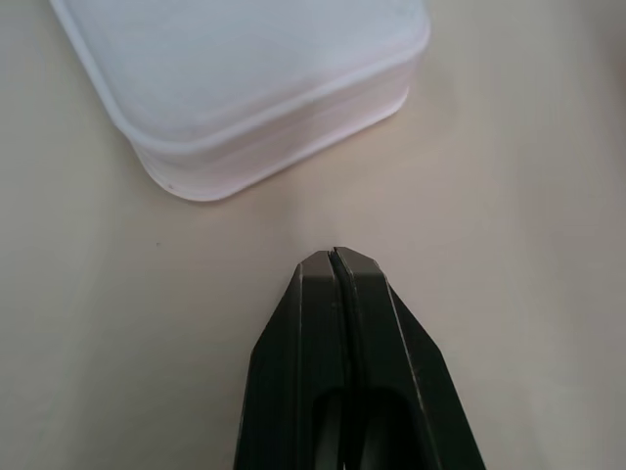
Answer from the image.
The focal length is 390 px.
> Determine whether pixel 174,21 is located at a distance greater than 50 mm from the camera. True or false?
True.
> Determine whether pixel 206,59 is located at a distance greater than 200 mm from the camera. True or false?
False.
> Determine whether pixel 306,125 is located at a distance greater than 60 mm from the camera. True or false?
True.
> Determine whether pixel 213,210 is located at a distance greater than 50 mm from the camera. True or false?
True.
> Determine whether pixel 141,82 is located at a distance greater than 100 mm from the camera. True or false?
False.
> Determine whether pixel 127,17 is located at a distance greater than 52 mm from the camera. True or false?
True.
